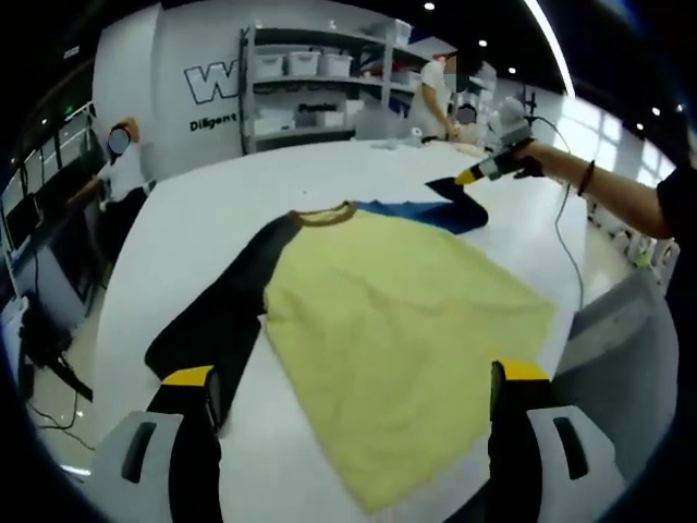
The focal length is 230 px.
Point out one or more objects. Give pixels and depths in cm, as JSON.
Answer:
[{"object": "garment", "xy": [393, 316], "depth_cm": 25.6}]

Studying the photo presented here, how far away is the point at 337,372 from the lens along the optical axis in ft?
0.664

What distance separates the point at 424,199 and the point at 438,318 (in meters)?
0.357

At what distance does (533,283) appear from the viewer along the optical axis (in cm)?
30.7

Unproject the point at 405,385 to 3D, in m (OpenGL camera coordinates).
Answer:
(0.049, -0.117, -0.192)

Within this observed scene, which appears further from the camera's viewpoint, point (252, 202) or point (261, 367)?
point (252, 202)

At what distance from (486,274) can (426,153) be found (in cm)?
91.8

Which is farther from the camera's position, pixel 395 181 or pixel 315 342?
pixel 395 181

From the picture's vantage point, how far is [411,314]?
259 millimetres

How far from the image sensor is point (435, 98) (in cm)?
135.9

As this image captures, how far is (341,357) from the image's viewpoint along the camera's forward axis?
0.215 m

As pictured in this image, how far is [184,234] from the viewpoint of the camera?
375 mm

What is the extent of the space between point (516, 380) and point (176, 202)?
759mm

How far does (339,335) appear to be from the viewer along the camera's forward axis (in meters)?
0.235

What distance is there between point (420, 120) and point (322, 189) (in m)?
1.396

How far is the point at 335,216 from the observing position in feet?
1.400

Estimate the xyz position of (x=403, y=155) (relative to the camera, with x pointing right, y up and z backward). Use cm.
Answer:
(22.0, 46.6, -93.2)

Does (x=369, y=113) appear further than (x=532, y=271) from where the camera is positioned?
Yes
